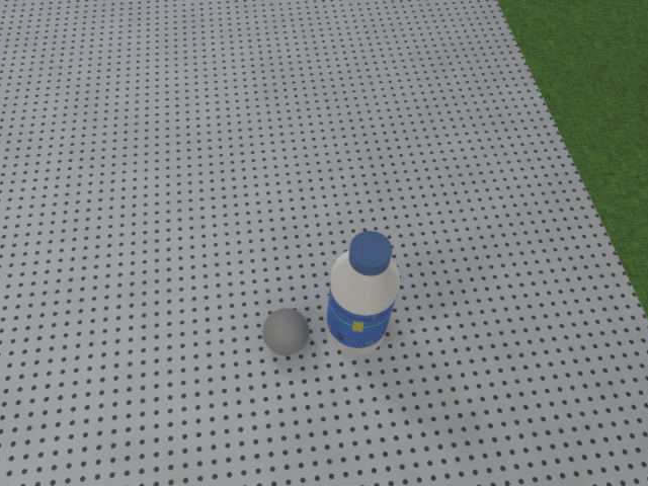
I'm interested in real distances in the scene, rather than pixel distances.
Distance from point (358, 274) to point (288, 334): 94 mm
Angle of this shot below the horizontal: 57 degrees
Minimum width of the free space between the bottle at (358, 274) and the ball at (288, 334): 16 mm
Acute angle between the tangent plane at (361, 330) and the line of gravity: 0 degrees
